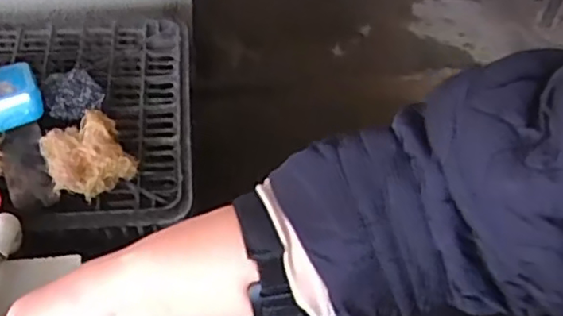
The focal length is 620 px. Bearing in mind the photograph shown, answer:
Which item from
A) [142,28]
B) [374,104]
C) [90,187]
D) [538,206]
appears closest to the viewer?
[538,206]

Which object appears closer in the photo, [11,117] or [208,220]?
[208,220]

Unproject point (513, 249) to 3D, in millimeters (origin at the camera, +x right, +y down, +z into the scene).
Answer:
(103, 40, 301)

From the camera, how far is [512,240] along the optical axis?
0.30 meters

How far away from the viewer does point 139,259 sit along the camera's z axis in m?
0.35

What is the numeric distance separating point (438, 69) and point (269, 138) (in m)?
0.37

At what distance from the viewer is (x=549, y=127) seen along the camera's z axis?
0.29m

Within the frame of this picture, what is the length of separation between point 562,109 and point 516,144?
2.3 centimetres

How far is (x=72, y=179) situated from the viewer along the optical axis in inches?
26.33

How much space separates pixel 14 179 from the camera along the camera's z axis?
67.5 centimetres

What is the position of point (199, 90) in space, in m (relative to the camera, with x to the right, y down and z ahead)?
(-0.166, -0.135, 1.216)

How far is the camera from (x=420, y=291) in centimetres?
35.9

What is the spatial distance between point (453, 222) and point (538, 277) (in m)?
0.04

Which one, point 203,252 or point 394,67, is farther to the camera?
point 394,67

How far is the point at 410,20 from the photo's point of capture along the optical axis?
4.716ft

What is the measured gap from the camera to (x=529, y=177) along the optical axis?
27.6 centimetres

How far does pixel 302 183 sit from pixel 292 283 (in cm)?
5.6

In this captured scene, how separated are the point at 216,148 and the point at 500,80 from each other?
3.223 ft

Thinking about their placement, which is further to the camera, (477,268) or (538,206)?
(477,268)

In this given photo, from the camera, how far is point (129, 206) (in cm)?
69.0

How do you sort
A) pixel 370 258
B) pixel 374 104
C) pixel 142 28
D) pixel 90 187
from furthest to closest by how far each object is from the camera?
1. pixel 374 104
2. pixel 142 28
3. pixel 90 187
4. pixel 370 258

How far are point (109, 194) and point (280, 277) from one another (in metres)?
0.40

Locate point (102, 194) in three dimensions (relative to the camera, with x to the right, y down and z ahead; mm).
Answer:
(-208, 43, 695)
